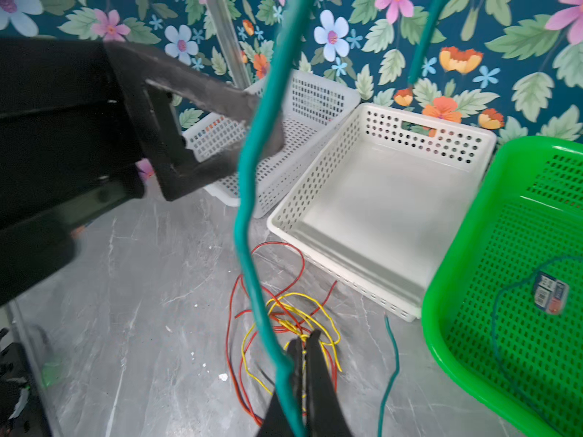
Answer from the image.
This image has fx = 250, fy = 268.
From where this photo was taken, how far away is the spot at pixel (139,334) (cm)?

The camera is 42.3 centimetres from the spot at pixel (139,334).

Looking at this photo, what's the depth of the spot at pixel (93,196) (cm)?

It's 10.6 centimetres away.

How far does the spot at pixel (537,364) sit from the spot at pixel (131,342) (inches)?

22.9 inches

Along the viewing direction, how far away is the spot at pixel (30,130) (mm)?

Close to 83 millimetres.

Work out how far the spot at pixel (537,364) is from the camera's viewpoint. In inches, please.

Roughly 11.6 inches.

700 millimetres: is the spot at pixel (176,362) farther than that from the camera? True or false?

False

